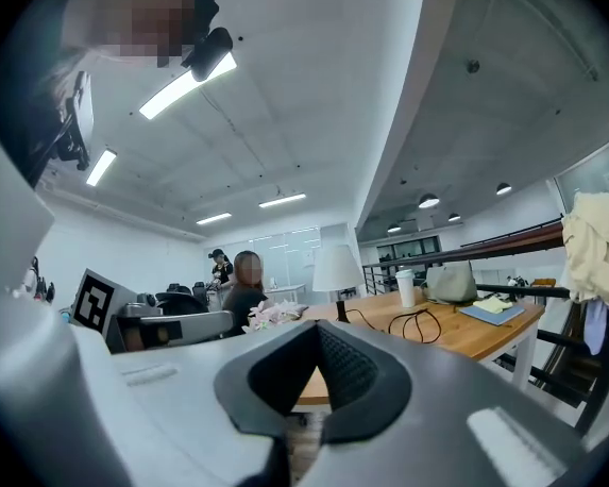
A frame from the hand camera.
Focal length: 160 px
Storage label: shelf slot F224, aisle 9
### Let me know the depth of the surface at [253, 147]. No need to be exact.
3.0 m.

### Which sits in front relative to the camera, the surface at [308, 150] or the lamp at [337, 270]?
The lamp at [337, 270].

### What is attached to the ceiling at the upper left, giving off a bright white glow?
A long strip light.

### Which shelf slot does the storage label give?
The label gives shelf slot F224.

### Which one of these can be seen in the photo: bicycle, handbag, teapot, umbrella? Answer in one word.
Handbag

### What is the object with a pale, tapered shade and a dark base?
It is a table lamp.

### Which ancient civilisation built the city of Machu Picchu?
The Inca civilisation built Machu Picchu.

